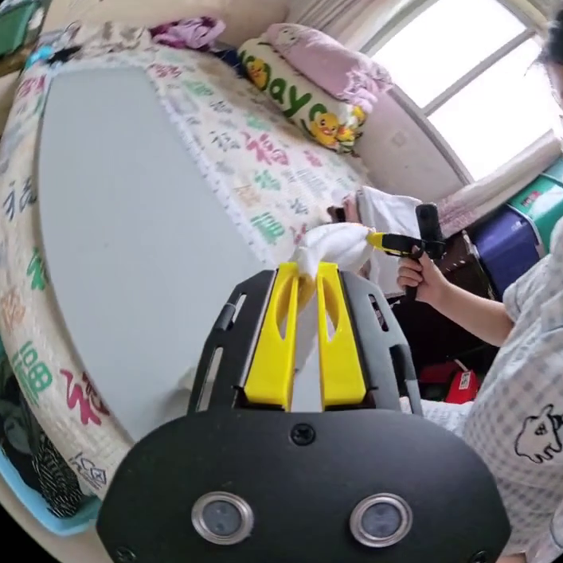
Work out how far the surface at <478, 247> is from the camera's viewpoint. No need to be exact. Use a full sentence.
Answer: The estimated depth of the surface at <478, 247> from the camera is 0.94 metres.
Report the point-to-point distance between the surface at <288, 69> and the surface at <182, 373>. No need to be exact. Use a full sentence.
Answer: A straight line from the surface at <288, 69> to the surface at <182, 373> would be 1.52 metres long.
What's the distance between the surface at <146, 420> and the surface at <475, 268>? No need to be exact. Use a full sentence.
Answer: The direct distance between the surface at <146, 420> and the surface at <475, 268> works out to 1.37 metres.
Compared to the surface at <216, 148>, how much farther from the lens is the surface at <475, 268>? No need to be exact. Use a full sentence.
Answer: The extra depth of the surface at <475, 268> over the surface at <216, 148> is 0.18 metres.
